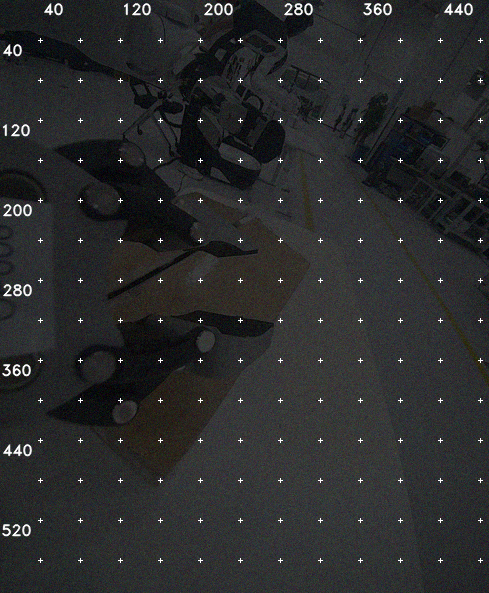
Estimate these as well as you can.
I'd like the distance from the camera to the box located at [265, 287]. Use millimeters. 271mm
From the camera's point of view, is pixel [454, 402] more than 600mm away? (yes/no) Yes
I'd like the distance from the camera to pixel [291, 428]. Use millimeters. 324mm
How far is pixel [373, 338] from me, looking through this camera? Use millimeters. 1496mm
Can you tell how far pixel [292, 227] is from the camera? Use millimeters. 809mm
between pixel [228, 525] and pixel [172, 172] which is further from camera Pixel [172, 172]
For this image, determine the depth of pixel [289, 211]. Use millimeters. 2393mm
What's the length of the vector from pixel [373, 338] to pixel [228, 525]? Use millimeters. 1521mm
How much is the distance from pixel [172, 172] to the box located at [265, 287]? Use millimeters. 2308mm
